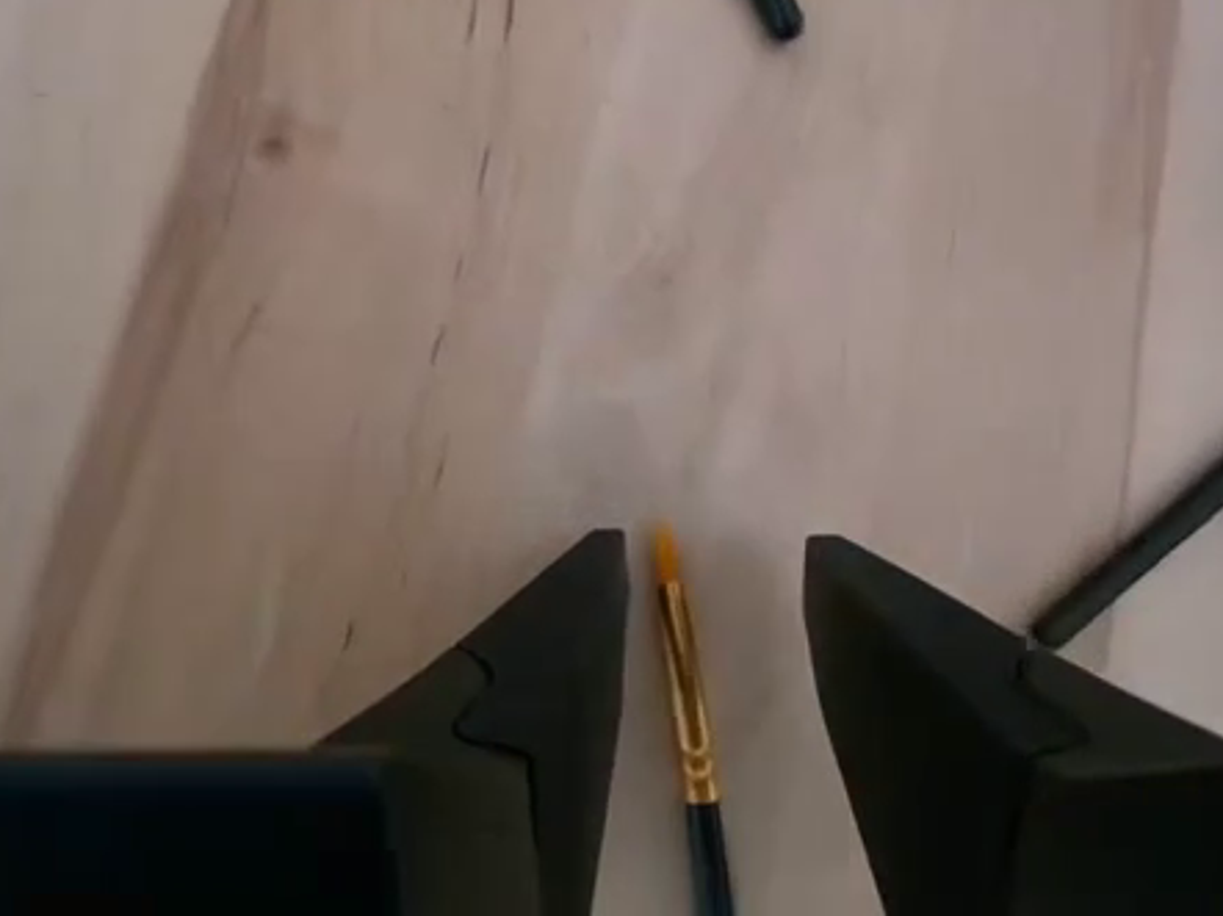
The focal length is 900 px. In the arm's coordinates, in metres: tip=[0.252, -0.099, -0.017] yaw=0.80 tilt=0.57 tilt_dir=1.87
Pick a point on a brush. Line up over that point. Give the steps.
Brush: pixel (684, 709)
Where the gripper would land: (718, 582)
Offset right in the picture ≈ -0.007 m
Offset up in the picture ≈ -0.013 m
Picture right, in the arm's axes = (cos(yaw), sin(yaw)) = (cos(0.80), sin(0.80)) = (0.697, 0.717)
Picture up, in the arm's axes = (-sin(yaw), cos(yaw)) = (-0.717, 0.697)
Move = offset right * picture right + offset up * picture up = -0.007 * (0.697, 0.717) + (-0.013) * (-0.717, 0.697) = (0.004, -0.014) m
Goal = tip + move = (0.252, -0.099) + (0.004, -0.014) = (0.256, -0.113) m
Distance to move = sqrt(0.004^2 + (-0.014)^2) = 0.015 m
Lined up to begin with (within 0.02 m)? 0.015 < 0.02, so yes
